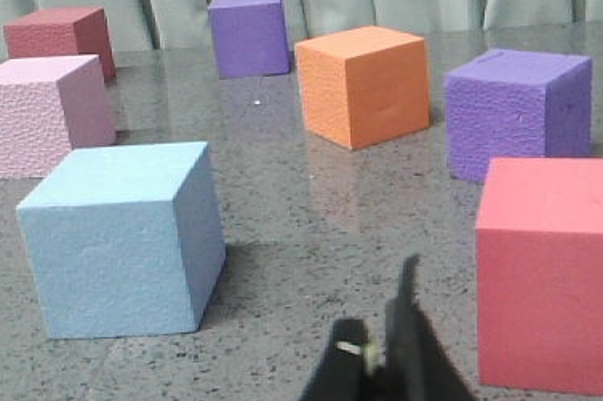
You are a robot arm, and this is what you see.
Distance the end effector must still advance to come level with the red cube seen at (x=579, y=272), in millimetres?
That'd be 118 mm.
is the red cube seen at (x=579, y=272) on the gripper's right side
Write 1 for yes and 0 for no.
1
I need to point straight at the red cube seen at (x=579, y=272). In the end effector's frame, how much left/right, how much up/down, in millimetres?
It's 61 mm to the right and 46 mm down.
